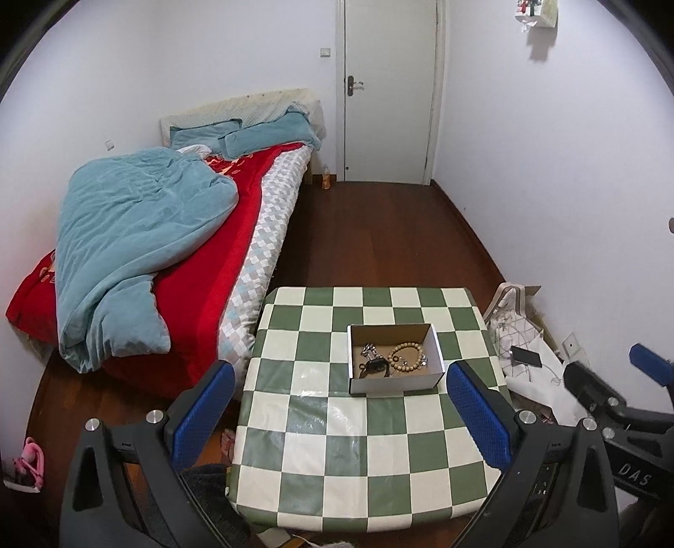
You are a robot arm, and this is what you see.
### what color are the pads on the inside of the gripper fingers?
dark blue

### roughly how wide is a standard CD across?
about 12 cm

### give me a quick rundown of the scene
It's a bedroom with plain pale walls and a dark reddish-brown floor, with an unmade bed on the left and a shut door at the back. A checkered table stands in front of the gripper, holding an open box with a few small items inside. Some clutter and cables sit by the wall on the right.

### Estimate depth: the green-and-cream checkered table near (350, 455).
38.5 centimetres.

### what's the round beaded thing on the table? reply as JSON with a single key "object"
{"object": "beaded bracelet"}

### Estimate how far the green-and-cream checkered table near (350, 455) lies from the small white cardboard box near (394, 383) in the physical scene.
15.7 centimetres.

